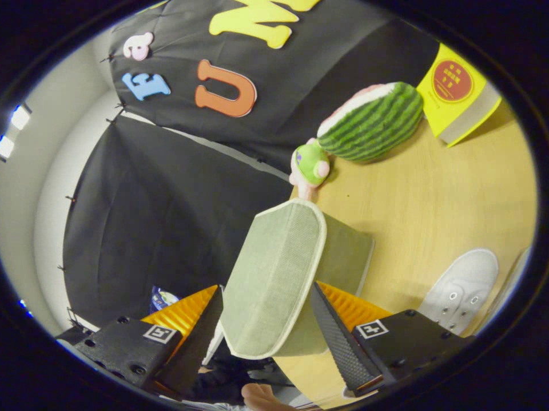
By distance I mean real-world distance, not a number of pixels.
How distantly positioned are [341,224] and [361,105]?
26.2 centimetres

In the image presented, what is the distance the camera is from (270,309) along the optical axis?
0.181 m

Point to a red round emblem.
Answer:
(455, 91)

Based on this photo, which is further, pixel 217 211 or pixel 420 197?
pixel 217 211

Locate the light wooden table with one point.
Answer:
(435, 193)

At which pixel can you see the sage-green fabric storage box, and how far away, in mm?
(349, 251), 245 mm

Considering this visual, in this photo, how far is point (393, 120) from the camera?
256mm

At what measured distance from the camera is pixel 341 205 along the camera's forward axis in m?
0.466

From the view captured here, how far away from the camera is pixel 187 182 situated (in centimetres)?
104.9

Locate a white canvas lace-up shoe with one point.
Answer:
(460, 288)

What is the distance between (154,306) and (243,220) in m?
0.853

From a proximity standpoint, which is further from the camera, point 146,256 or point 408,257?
point 146,256

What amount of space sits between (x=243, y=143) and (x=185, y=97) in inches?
17.94

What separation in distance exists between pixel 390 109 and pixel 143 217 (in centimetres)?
132.6

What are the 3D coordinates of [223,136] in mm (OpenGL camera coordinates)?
(-279, 449, -939)

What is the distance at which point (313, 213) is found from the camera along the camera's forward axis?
0.224 m

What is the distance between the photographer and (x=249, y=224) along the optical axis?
43.75 inches

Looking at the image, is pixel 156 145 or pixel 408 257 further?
pixel 156 145

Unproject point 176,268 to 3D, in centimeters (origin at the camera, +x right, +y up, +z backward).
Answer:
(-63.1, -46.8, -100.8)

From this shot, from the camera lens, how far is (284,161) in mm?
1019

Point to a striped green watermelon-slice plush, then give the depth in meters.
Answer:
[375,121], 0.274 meters

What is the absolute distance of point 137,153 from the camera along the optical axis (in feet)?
3.213
